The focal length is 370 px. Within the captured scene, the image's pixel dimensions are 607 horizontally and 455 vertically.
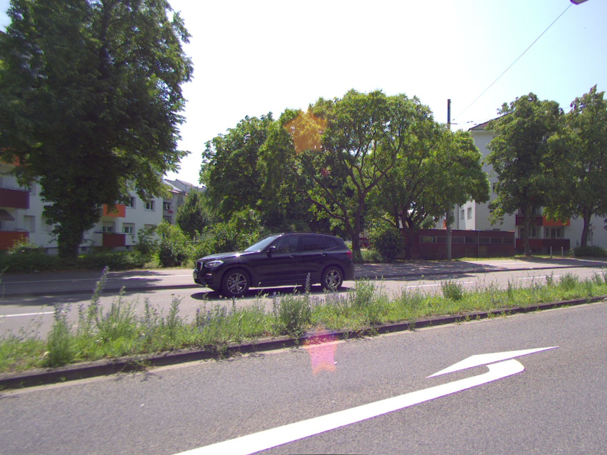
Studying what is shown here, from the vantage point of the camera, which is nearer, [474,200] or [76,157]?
[76,157]

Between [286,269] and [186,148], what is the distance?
926 centimetres

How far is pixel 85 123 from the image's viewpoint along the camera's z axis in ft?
45.6

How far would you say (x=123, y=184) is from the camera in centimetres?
1915

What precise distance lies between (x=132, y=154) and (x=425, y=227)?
1680cm

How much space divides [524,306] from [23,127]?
15.1 meters

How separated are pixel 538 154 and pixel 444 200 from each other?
40.2ft

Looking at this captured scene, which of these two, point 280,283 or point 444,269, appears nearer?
point 280,283

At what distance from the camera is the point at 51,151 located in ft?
46.4

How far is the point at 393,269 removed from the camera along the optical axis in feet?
54.2

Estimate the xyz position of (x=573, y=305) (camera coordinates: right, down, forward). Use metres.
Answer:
(5.78, 1.61, 7.59)

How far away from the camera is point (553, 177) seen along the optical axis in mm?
28317

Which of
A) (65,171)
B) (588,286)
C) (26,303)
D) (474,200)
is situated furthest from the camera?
(474,200)

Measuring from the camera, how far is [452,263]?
20037 mm

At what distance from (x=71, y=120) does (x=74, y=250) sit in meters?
5.03

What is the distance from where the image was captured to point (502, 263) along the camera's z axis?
2065 centimetres

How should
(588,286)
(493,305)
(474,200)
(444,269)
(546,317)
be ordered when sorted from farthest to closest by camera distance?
(474,200) → (444,269) → (588,286) → (493,305) → (546,317)

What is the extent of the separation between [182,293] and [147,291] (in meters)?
1.04

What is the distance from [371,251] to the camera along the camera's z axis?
1178 cm

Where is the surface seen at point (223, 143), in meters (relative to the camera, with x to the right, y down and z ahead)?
(-6.68, -6.79, 32.02)

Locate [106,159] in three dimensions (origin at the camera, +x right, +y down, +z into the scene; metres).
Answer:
(-8.03, -2.66, 15.91)

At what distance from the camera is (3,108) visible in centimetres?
1256

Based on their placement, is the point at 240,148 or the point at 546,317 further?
the point at 240,148
